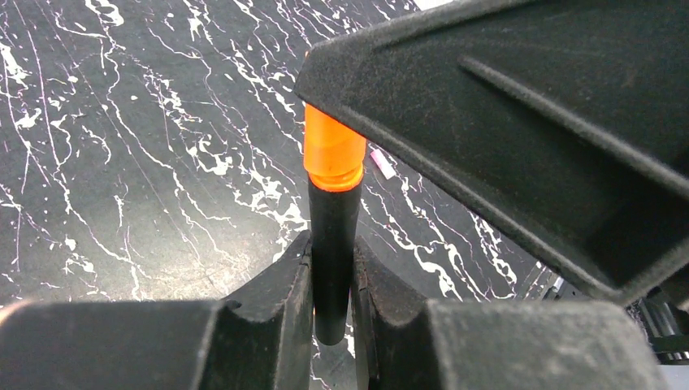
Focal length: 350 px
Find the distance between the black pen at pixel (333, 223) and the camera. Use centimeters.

Depth: 11 centimeters.

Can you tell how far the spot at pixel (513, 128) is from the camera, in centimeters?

7 centimeters from the camera.

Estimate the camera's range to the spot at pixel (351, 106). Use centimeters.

About 8 centimeters from the camera.

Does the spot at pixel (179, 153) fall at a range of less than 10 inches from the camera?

No.

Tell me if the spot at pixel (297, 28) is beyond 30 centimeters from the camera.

Yes.

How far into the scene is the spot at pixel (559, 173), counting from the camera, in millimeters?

Somewhere near 72 millimeters.

